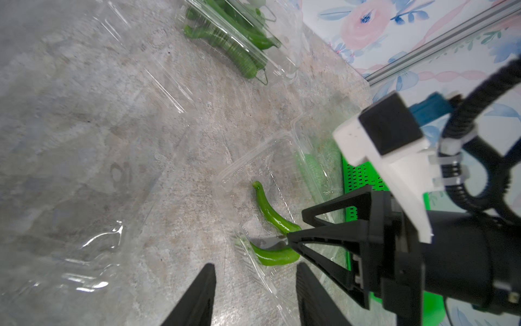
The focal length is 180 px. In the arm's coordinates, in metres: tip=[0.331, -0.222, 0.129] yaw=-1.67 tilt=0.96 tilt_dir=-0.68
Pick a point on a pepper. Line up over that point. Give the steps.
Pepper: pixel (285, 256)
Where the gripper would land: (185, 248)
Gap right in the picture ≈ 0.116 m
Gap up in the picture ≈ -0.016 m
Picture right, in the arm's axes = (cos(yaw), sin(yaw)) = (cos(-1.67), sin(-1.67)) = (-0.099, -0.995)
Picture up, in the arm's axes = (-sin(yaw), cos(yaw)) = (0.995, -0.099)
Move = gap right × picture right + gap up × picture up = 0.116 × (-0.099, -0.995) + (-0.016) × (0.995, -0.099) = (-0.027, -0.114) m
Target = tip + move = (0.331, -0.222) + (-0.027, -0.114) = (0.304, -0.336) m
Length of the move = √((-0.027)² + (-0.114)²) = 0.117 m
Lined up before moving (within 0.02 m)? 0.117 ≥ 0.02, so no
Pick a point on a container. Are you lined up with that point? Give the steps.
Container: pixel (250, 32)
Where the gripper would land: (185, 248)
Gap right in the picture ≈ 0.042 m
Gap up in the picture ≈ 0.247 m
Picture right, in the arm's axes = (cos(yaw), sin(yaw)) = (cos(-1.67), sin(-1.67)) = (-0.099, -0.995)
Picture up, in the arm's axes = (-sin(yaw), cos(yaw)) = (0.995, -0.099)
Move = gap right × picture right + gap up × picture up = 0.042 × (-0.099, -0.995) + 0.247 × (0.995, -0.099) = (0.242, -0.066) m
Target = tip + move = (0.331, -0.222) + (0.242, -0.066) = (0.573, -0.288) m
Length of the move = √(0.242² + (-0.066)²) = 0.251 m
Lined up (within 0.02 m)? 0.251 ≥ 0.02, so no
